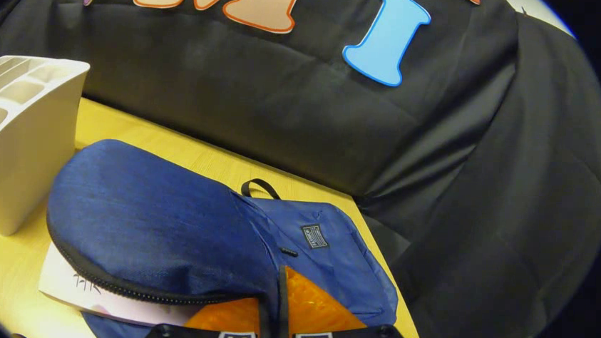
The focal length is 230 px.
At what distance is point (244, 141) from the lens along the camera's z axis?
52.6cm

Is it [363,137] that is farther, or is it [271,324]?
[363,137]

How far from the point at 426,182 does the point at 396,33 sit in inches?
20.22

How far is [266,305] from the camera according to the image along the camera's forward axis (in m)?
0.10

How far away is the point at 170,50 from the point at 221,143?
284mm

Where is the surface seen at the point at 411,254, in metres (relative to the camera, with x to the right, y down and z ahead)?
(0.439, 0.366, 0.758)

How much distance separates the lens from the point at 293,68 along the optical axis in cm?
44.6

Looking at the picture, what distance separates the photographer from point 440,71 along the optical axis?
0.48 m

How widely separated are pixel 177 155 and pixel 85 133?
214 mm

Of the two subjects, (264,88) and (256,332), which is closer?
(256,332)

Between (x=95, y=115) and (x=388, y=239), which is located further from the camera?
(x=388, y=239)

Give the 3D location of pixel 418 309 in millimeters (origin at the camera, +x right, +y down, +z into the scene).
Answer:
(468, 591, 624)

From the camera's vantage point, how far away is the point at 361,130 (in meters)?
0.55

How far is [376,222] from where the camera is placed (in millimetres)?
731

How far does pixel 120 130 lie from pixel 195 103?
0.19 m

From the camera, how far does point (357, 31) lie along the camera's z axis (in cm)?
41.2

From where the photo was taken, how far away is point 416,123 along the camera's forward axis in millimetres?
559
